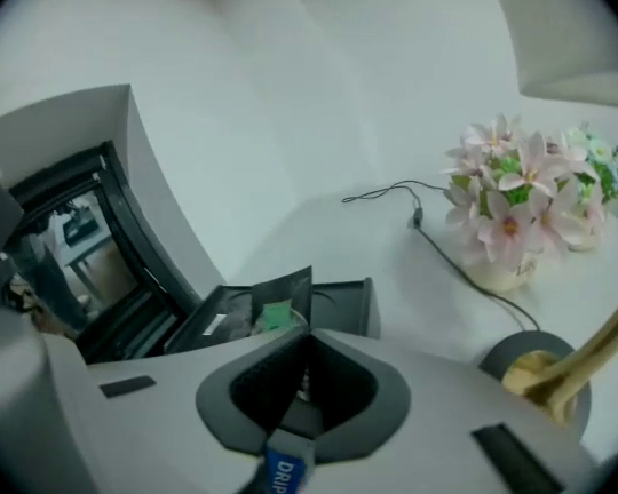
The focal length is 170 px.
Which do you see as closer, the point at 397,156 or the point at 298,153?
the point at 397,156

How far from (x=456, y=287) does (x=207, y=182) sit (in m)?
0.576

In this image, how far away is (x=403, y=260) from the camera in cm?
26.4

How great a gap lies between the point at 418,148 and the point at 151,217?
3.280 feet

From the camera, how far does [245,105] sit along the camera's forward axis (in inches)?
22.04

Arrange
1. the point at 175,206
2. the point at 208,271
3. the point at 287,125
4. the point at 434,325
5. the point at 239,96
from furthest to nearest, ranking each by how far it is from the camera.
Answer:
the point at 287,125, the point at 239,96, the point at 208,271, the point at 175,206, the point at 434,325

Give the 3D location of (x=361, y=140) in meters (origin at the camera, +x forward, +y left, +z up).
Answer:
(0.621, -0.214, 0.437)

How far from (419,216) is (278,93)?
30.20 inches

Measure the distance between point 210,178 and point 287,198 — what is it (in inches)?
15.14

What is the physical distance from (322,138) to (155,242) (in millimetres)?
768

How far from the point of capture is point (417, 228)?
319 millimetres

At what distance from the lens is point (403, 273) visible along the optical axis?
241mm

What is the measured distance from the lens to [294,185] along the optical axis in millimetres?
831

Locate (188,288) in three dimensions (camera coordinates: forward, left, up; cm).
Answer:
(56.7, 45.7, -16.1)

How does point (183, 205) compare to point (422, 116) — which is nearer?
point (183, 205)

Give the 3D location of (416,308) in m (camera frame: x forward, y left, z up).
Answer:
(0.187, -0.131, -0.076)

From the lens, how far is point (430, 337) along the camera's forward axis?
0.150 m

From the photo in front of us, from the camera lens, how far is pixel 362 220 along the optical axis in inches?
17.54

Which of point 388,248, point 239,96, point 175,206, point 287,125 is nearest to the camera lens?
point 388,248

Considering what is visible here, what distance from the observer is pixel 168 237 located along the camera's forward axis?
1.475 ft

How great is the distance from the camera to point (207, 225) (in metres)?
0.412

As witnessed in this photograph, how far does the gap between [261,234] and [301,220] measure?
6.00 inches

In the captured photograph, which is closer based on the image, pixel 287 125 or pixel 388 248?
pixel 388 248
